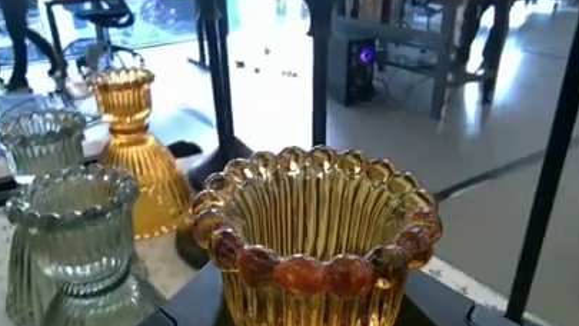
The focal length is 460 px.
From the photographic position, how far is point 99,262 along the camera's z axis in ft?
0.462

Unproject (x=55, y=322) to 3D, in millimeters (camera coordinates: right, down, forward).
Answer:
(-79, 54, 149)

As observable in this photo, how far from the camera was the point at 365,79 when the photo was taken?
3682mm

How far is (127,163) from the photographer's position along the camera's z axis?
27.5 cm

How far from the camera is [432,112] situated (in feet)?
11.058

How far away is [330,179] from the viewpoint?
103 mm

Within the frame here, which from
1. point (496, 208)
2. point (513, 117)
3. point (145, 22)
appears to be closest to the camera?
point (496, 208)

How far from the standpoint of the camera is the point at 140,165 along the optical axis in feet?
0.913

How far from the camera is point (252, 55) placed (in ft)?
15.627

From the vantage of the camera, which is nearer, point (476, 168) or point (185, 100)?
point (476, 168)

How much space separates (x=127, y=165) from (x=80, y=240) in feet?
0.485

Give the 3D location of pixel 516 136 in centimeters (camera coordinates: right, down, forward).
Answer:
(141.8, -16.1, 298.2)

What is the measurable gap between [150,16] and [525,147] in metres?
3.580

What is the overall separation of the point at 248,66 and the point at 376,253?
470.7 cm

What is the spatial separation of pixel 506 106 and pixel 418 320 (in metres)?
3.780

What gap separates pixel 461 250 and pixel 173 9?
3.911 meters

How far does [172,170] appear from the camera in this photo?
0.962 feet

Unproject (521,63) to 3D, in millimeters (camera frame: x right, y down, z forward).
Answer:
(2144, -915, 4467)

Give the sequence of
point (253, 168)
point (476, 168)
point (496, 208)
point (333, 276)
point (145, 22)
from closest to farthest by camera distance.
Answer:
point (333, 276)
point (253, 168)
point (496, 208)
point (476, 168)
point (145, 22)

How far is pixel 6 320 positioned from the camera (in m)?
0.212

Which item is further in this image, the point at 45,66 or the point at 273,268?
the point at 45,66

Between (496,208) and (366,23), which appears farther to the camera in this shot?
(366,23)

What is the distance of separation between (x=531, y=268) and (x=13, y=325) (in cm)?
22.2
